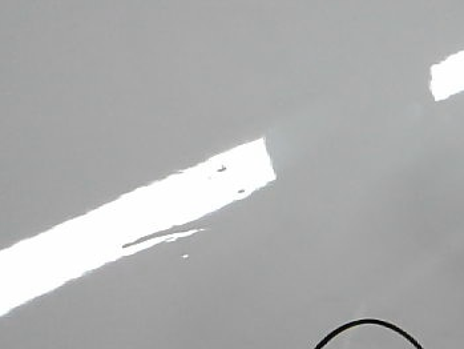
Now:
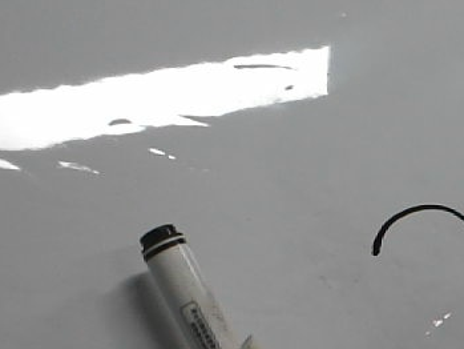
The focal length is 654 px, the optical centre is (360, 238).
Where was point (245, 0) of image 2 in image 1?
[120, 182]
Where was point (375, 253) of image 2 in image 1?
out of view
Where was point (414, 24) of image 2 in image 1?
[293, 152]
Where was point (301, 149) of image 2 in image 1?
[207, 310]
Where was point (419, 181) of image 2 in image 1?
[333, 303]
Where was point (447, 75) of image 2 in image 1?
[337, 190]
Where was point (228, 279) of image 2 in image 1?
out of view
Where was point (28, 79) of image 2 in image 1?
out of view
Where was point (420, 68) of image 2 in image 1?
[309, 192]
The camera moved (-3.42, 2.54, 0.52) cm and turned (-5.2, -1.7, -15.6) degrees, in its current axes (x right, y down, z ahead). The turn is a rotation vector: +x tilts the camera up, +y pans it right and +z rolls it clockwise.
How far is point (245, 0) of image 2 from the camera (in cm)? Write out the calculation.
In image 1: (120, 182)
Lens distortion: small
Without the rotation = (120, 182) rotated by (5.2, 1.7, 15.6) degrees = (170, 63)
Parallax in x = 170 - 245 = -75 px
Pixels from centre = 170 - 360 = -190 px
Depth = (focal length * move right - pixels from centre * move ahead) / parallax = (654 * (-3.42) - (-190) * 0.52) / (-75) = (-2236.68 - (-98.8)) / (-75) = -2137.88 / (-75) = 28.5 cm
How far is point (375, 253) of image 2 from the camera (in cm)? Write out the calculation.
In image 1: out of view, so can't triangulate
Depth: about 27.9 cm
